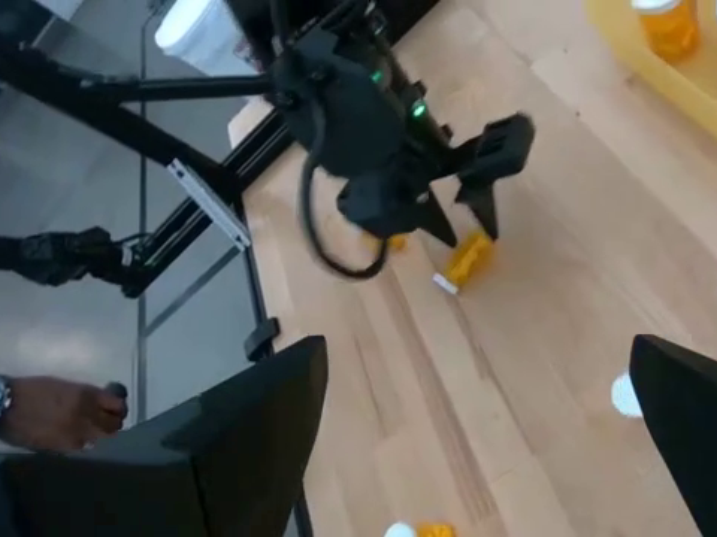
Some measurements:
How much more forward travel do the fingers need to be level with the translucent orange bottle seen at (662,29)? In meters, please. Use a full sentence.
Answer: The gripper's remaining advance to be level with the translucent orange bottle seen at (662,29) is 0.328 m.
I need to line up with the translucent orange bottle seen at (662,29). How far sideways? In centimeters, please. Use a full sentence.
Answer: The left-right offset of the translucent orange bottle seen at (662,29) with respect to the end effector is 17.3 cm to the right.
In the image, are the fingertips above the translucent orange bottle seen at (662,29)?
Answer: No.
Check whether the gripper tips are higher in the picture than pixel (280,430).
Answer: Yes.
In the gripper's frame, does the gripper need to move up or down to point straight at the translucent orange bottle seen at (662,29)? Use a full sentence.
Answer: In gripper coordinates, the vertical direction toward the translucent orange bottle seen at (662,29) is up.
